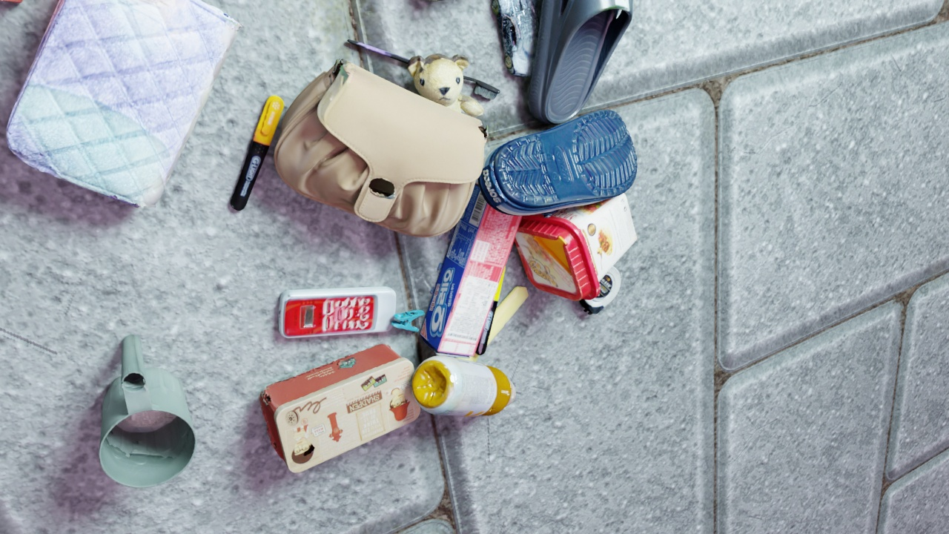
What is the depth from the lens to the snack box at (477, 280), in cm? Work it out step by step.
Edges: (494, 208), (446, 354)
Real span across the view: about 18.7 cm
Apparent span = sqrt((494 - 446)^2 + (354 - 208)^2) = 154 px
Focal length: about 680 px
Distance = focal length * real span / apparent span = 680 * 18.7 / 154 = 82.6 cm
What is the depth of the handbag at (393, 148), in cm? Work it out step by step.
Edges: (286, 110), (471, 194)
Real span across the view: about 20.4 cm
Apparent span = sqrt((471 - 286)^2 + (194 - 110)^2) = 203 px
Distance = focal length * real span / apparent span = 680 * 20.4 / 203 = 68.3 cm
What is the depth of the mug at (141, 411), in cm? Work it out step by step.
Edges: (136, 336), (125, 485)
Real span across the view: about 14.9 cm
Apparent span = sqrt((136 - 125)^2 + (485 - 336)^2) = 149 px
Distance = focal length * real span / apparent span = 680 * 14.9 / 149 = 68.0 cm
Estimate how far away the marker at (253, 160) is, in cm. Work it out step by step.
Edges: (278, 96), (234, 210)
Real span across the view: about 12.4 cm
Apparent span = sqrt((278 - 234)^2 + (210 - 96)^2) = 122 px
Distance = focal length * real span / apparent span = 680 * 12.4 / 122 = 69.1 cm
